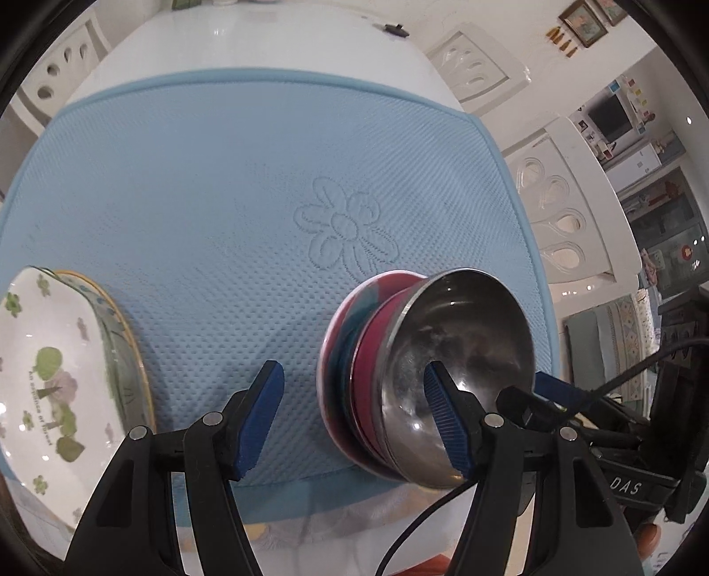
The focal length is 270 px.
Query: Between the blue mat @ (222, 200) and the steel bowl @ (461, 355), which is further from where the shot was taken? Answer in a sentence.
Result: The blue mat sits farther back.
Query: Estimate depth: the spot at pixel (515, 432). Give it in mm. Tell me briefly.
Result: Somewhere near 65mm.
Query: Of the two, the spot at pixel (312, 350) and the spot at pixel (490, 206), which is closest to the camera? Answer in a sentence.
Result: It's the spot at pixel (312, 350).
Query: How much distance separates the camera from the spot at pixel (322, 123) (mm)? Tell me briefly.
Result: Approximately 258mm.
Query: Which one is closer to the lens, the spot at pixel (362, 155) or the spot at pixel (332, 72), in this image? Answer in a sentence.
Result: The spot at pixel (362, 155) is closest.
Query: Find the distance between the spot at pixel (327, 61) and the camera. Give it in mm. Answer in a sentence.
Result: The spot at pixel (327, 61) sits about 326mm away.
